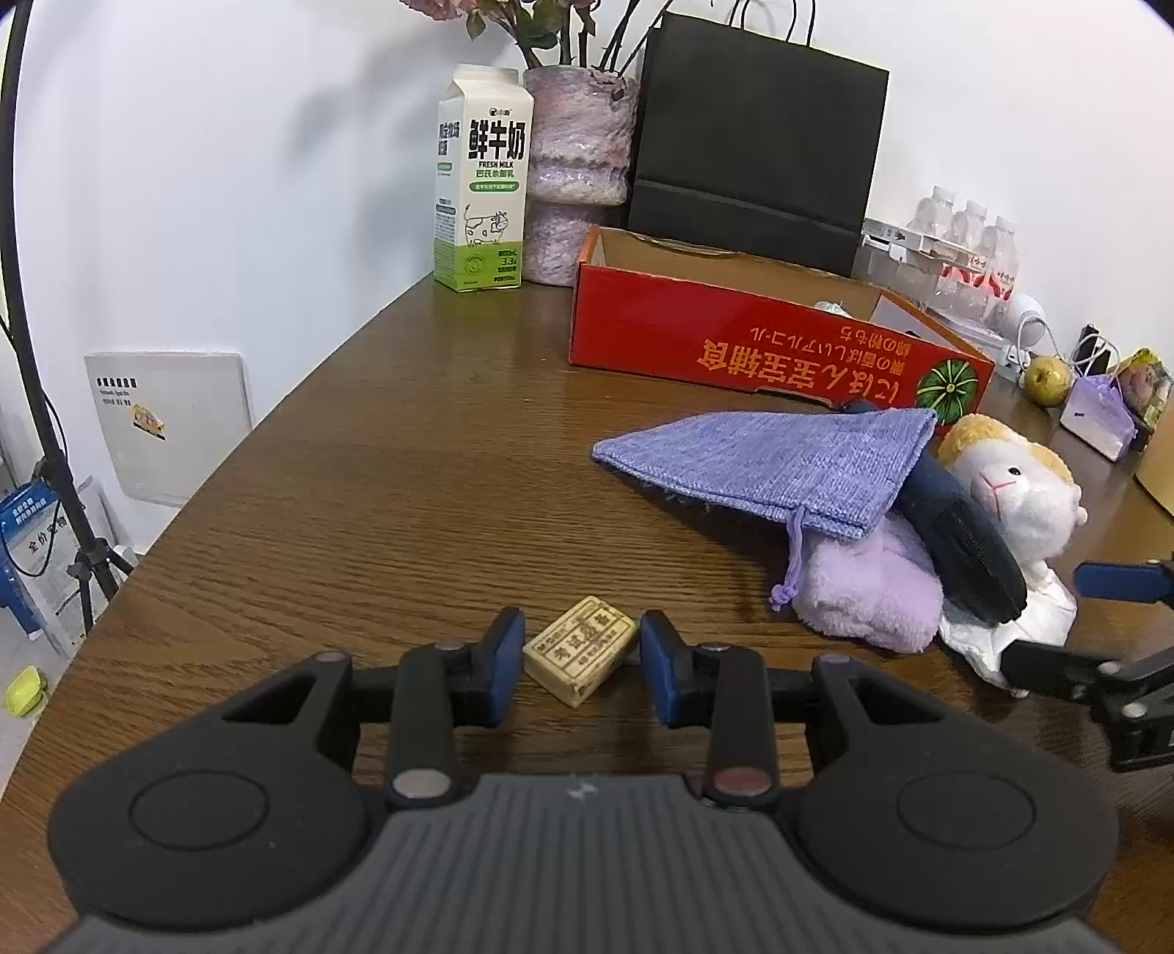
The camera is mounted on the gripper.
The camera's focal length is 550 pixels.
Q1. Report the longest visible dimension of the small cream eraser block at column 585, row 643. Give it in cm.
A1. 3.2 centimeters

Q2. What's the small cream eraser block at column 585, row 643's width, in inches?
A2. 0.9 inches

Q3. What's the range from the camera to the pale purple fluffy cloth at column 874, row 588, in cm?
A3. 16.8 centimeters

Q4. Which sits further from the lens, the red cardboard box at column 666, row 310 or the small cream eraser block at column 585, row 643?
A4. the red cardboard box

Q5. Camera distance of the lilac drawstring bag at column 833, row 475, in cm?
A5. 19.3 centimeters

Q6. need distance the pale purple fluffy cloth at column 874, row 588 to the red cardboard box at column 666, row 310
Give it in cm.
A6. 23.0 centimeters

